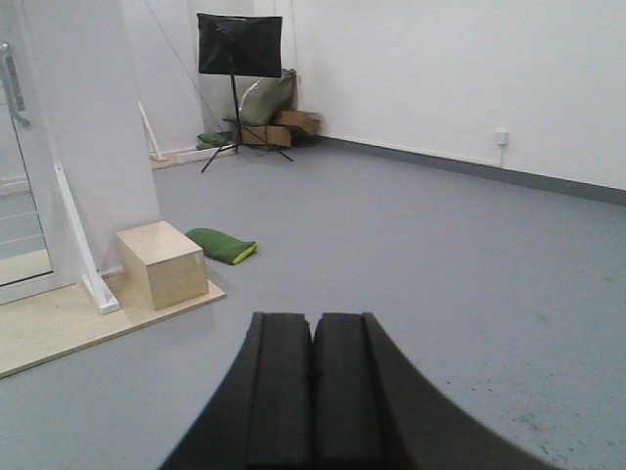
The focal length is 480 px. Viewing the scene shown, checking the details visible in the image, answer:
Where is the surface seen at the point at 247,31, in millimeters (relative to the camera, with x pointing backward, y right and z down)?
(-4308, -603, -1645)

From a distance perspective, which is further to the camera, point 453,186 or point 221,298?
point 453,186

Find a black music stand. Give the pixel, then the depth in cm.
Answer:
(238, 44), 428.9 cm

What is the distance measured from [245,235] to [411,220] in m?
0.94

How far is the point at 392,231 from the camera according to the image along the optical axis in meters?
2.63

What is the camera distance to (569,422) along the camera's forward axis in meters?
1.29

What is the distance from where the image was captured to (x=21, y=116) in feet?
6.37

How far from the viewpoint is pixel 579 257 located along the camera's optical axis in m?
2.19

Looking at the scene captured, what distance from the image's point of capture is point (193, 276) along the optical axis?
1988mm

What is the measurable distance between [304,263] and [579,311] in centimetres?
114.3

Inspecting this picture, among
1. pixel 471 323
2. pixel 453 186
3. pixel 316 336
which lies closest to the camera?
pixel 316 336

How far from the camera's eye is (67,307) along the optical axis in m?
2.02

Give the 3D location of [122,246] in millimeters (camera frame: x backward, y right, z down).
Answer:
(-2190, -868, 124)

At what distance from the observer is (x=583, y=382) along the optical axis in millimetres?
1427

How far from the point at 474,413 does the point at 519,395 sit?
0.531 feet

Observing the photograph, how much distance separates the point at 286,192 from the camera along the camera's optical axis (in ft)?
11.42

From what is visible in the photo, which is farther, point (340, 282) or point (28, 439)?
point (340, 282)

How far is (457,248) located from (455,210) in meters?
0.56
